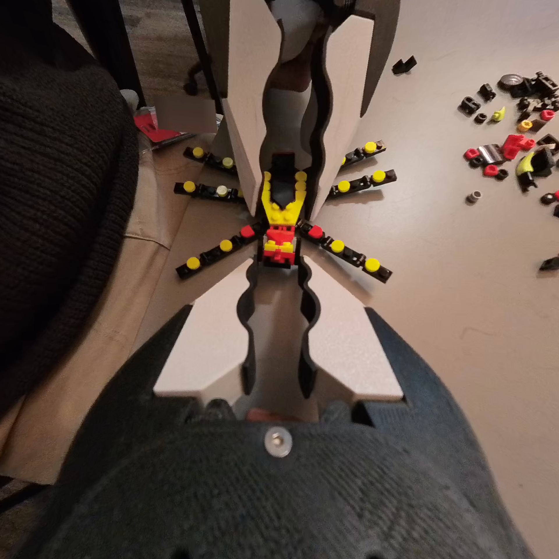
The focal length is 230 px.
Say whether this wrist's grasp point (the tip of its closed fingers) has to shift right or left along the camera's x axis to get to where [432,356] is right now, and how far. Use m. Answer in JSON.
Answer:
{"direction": "right", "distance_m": 0.093}

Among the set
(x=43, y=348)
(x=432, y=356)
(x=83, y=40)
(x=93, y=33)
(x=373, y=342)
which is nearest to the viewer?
(x=373, y=342)

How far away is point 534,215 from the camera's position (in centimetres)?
16.7

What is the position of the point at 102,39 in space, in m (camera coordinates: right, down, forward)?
(-0.218, -0.297, 0.290)

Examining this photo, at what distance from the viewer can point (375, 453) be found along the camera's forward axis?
0.048 metres

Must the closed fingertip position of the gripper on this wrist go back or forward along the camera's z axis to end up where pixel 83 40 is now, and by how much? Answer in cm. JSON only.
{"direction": "forward", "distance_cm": 111.0}

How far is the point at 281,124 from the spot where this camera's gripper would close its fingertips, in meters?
0.124

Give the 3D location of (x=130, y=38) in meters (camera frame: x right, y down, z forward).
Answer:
(-0.839, -1.360, 1.324)

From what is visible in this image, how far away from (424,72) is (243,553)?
316 millimetres

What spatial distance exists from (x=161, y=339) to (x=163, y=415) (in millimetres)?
27

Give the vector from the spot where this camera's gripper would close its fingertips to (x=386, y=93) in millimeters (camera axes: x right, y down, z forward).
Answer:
(93, -147, 51)

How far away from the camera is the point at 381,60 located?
12.6cm

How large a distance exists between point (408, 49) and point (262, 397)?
0.323m

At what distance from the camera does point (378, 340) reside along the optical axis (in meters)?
0.079

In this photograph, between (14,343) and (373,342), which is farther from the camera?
(14,343)

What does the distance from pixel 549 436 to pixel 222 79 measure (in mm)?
254

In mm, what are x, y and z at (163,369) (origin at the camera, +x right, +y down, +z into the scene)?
(-34, 26, 69)

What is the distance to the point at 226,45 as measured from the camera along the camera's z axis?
4.32 inches

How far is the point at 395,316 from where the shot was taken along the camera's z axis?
0.149m

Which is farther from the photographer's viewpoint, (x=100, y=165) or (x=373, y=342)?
(x=100, y=165)

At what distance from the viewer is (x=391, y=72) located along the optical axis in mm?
211

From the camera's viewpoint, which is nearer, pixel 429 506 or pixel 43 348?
pixel 429 506

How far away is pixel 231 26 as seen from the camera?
4.23 inches

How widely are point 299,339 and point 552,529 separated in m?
0.154

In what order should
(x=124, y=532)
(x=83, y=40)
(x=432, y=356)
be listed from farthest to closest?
1. (x=83, y=40)
2. (x=432, y=356)
3. (x=124, y=532)

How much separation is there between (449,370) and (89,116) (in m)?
0.292

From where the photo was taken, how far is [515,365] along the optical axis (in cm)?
13.9
